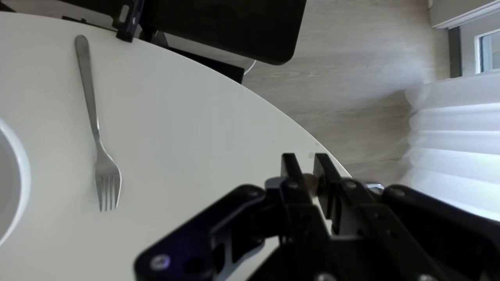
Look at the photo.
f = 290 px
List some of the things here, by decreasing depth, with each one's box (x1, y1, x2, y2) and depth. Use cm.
1. white curtain: [402, 73, 500, 221], 109.7 cm
2. metal fork: [75, 35, 121, 212], 32.7 cm
3. white bowl: [0, 119, 31, 246], 26.5 cm

